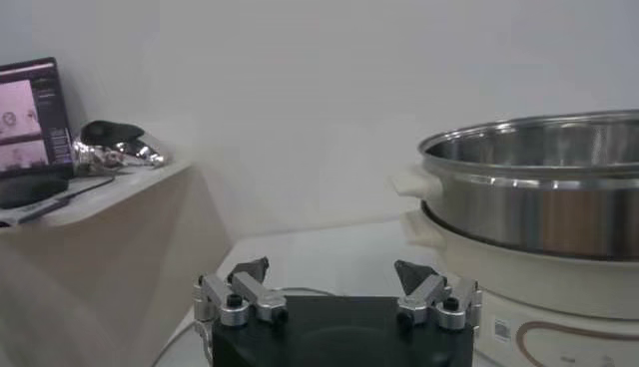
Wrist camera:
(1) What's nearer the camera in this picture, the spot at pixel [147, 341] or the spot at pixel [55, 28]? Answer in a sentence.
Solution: Of the spot at pixel [147, 341] and the spot at pixel [55, 28], the shallower in depth is the spot at pixel [55, 28].
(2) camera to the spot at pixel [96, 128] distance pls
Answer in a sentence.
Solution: As far as I can tell, the spot at pixel [96, 128] is 674 mm from the camera.
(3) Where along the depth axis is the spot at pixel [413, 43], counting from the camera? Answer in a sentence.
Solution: From where the picture was taken, the spot at pixel [413, 43] is about 671 mm away.
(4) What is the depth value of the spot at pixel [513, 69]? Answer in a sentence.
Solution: The scene depth at the spot at pixel [513, 69] is 671 mm.
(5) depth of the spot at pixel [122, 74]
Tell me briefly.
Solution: The spot at pixel [122, 74] sits 730 mm from the camera.
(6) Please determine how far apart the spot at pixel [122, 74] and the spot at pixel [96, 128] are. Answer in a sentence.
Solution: The 3D distance between the spot at pixel [122, 74] and the spot at pixel [96, 128] comes to 143 mm.
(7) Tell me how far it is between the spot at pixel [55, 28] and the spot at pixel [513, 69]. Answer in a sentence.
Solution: The spot at pixel [55, 28] and the spot at pixel [513, 69] sit about 989 mm from each other.
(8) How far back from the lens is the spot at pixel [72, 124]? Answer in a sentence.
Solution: The camera sees the spot at pixel [72, 124] at a depth of 761 mm.
